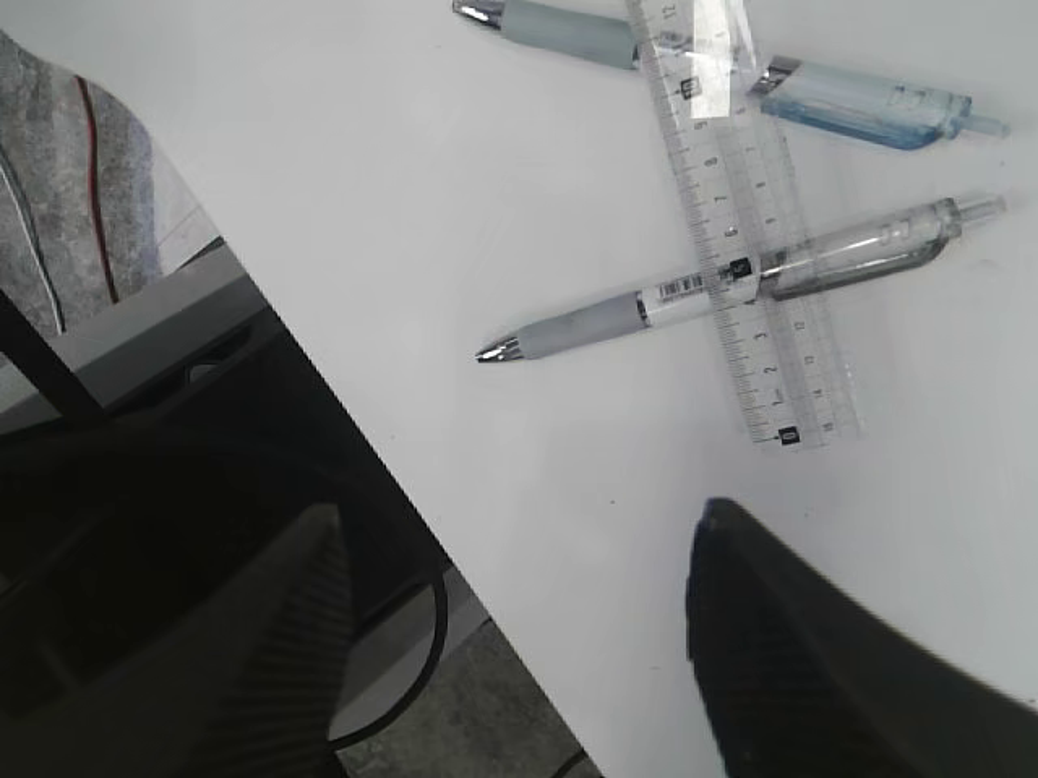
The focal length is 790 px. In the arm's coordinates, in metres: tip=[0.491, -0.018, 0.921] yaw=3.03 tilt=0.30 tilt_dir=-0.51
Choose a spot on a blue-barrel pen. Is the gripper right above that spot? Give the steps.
Blue-barrel pen: at (860, 104)
Going straight down, the gripper lands at: (621, 321)
Error right in the image: about 0.058 m
Error up in the image: about 0.060 m
Image right, in the arm's axes = (cos(yaw), sin(yaw)) = (cos(3.03), sin(3.03)) = (-0.994, 0.111)
Image up, in the arm's axes = (-sin(yaw), cos(yaw)) = (-0.111, -0.994)
Move = error right * image right + error up * image up = 0.058 * (-0.994, 0.111) + 0.060 * (-0.111, -0.994) = (-0.064, -0.053) m
Target = tip + move = (0.491, -0.018) + (-0.064, -0.053) = (0.427, -0.071) m
Distance to move = sqrt((-0.064)^2 + (-0.053)^2) = 0.083 m
Lined up (within 0.02 m)? 0.083 >= 0.02, so no
